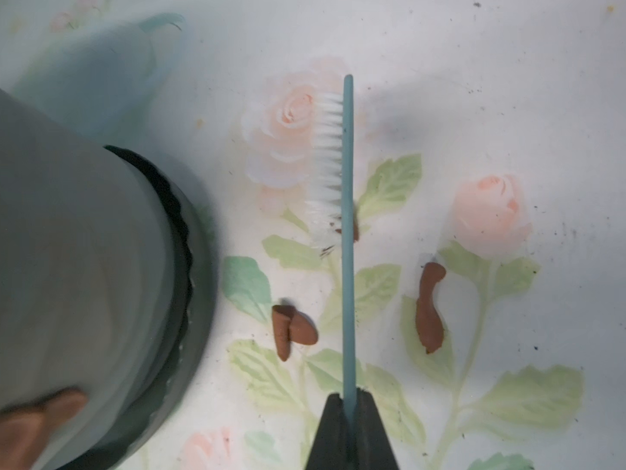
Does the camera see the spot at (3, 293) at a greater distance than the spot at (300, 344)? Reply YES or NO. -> NO
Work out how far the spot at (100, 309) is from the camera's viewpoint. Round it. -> Approximately 15 centimetres.
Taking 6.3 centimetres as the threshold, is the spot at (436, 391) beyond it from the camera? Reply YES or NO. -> YES
